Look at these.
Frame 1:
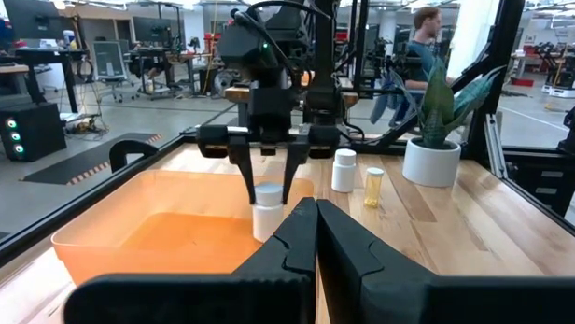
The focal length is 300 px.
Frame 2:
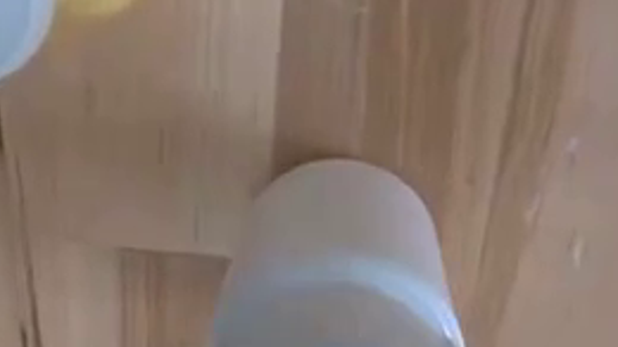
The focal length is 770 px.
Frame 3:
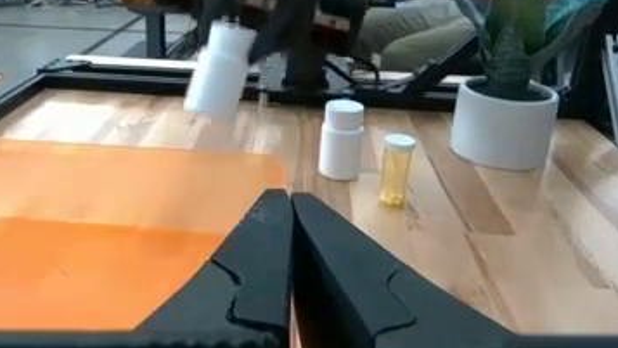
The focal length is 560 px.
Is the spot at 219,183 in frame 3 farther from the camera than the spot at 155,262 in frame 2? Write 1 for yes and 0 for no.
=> 1
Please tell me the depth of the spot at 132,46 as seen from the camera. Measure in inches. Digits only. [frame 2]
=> 5.9
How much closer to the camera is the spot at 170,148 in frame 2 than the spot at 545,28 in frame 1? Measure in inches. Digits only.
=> 151.9
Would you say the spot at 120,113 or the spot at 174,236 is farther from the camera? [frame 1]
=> spot at 120,113
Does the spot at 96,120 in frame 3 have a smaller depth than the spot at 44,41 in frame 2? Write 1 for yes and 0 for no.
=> 0
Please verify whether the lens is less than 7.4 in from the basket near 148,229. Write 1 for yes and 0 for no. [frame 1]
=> 0
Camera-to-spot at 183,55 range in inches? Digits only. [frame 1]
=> 183.9
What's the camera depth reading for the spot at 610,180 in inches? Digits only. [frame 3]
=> 23.5
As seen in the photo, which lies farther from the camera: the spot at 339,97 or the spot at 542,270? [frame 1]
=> spot at 339,97
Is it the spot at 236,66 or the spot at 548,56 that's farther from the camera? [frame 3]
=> spot at 548,56
